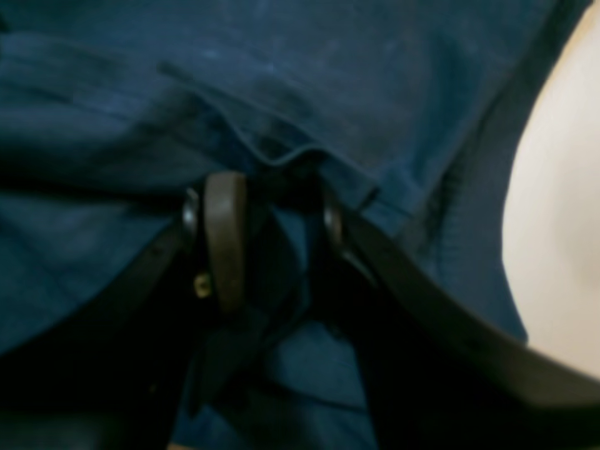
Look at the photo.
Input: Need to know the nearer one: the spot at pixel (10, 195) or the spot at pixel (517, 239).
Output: The spot at pixel (10, 195) sits closer.
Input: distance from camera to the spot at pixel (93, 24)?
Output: 9.9 centimeters or so.
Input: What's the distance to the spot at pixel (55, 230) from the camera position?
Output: Roughly 9.1 centimeters from the viewpoint.
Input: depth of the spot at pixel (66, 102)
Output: I'd estimate 8.5 centimeters.
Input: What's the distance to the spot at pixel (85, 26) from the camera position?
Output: Somewhere near 9.8 centimeters.
